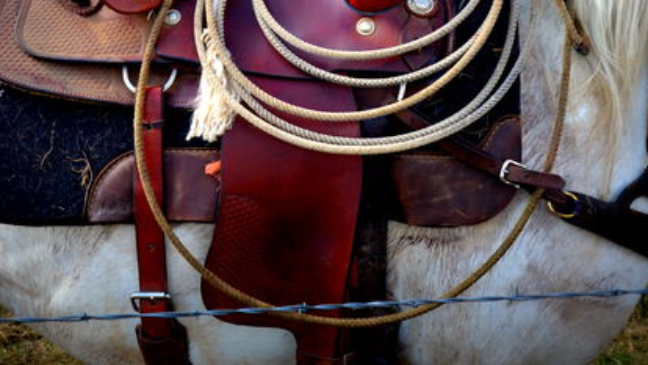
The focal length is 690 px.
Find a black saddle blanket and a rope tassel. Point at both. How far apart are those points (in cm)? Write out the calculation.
Black saddle blanket: at (19, 130), depth ≈ 92.8 cm
Rope tassel: at (212, 97), depth ≈ 86.0 cm
Gap across the image ≈ 27.1 cm
Depth gap = 92.8 − 86.0 = 6.8 cm
Straight-line distance = √(gap across the image² + depth gap²) = √(27.1² + 6.8²) = 27.9 cm
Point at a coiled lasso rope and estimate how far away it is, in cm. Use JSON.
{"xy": [453, 65], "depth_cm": 86.4}
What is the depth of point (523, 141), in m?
0.874
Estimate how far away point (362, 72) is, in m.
0.880
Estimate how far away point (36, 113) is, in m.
0.931
